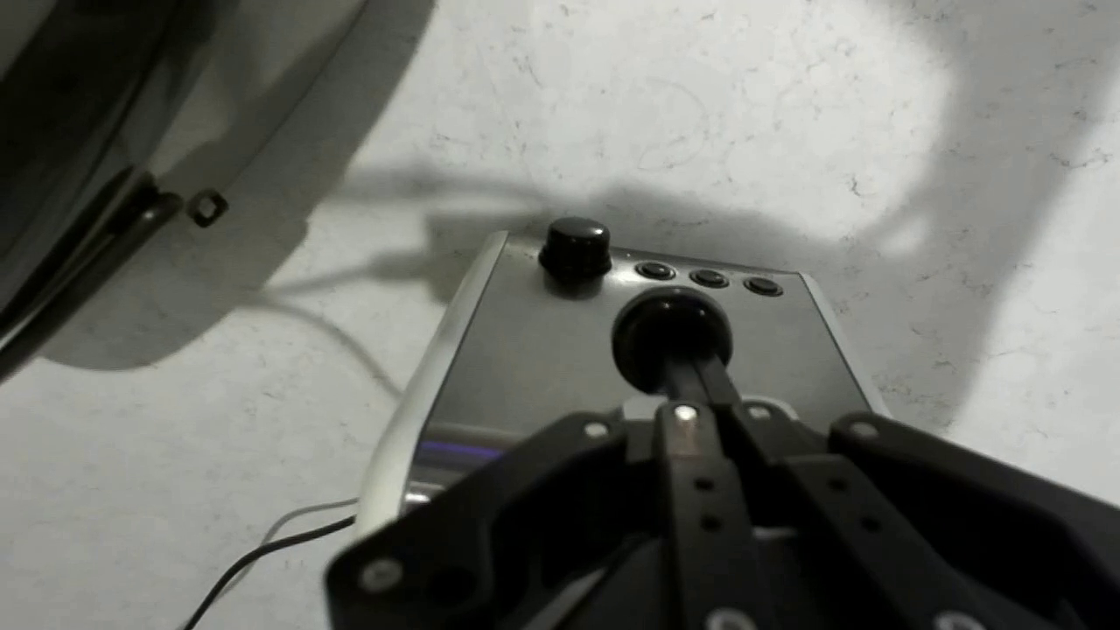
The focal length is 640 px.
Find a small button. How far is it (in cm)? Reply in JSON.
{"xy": [717, 281], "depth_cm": 25.9}
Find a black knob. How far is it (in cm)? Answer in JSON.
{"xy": [573, 256], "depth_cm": 24.9}
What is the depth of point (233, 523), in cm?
43.0
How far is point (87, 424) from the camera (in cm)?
39.7
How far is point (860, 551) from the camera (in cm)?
8.3
